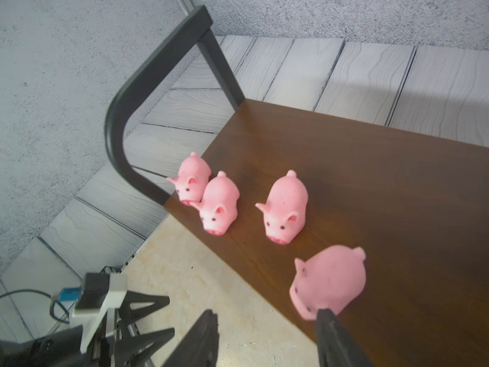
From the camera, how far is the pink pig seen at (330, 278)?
11.8 centimetres

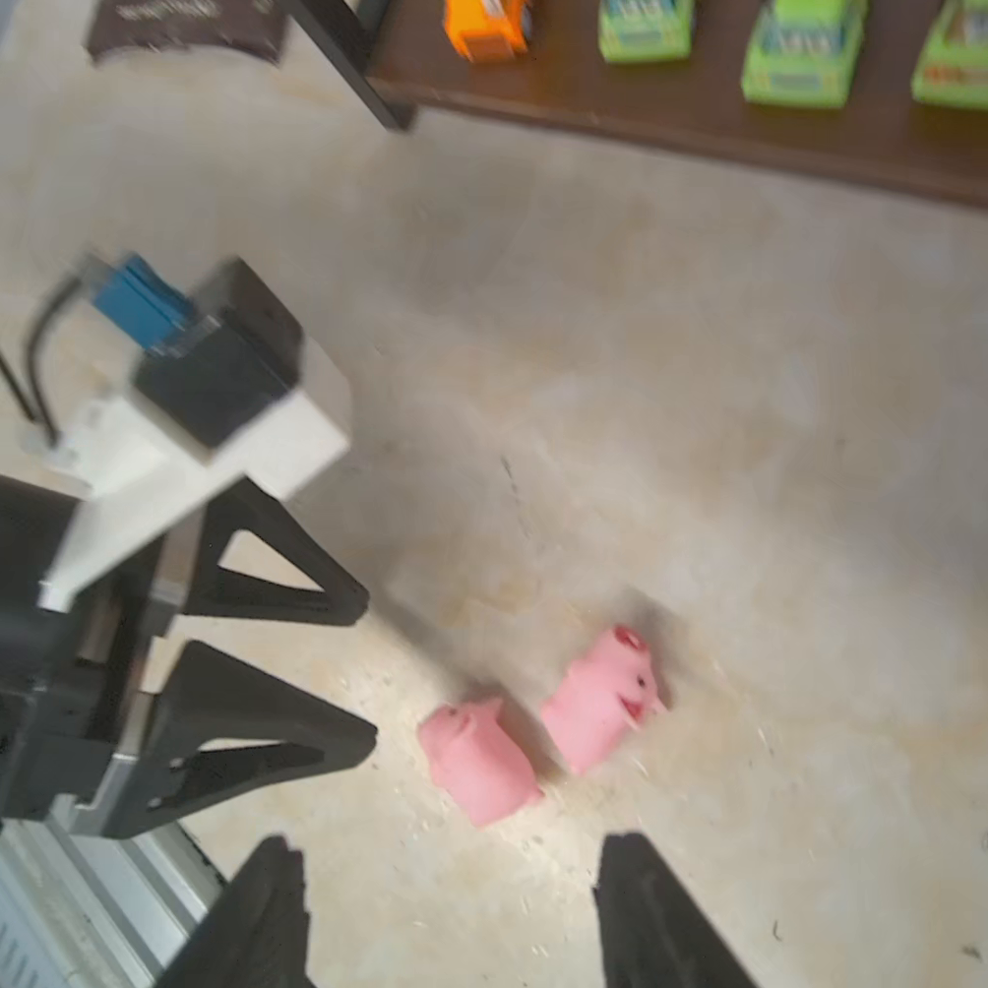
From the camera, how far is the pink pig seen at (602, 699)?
22.1 centimetres

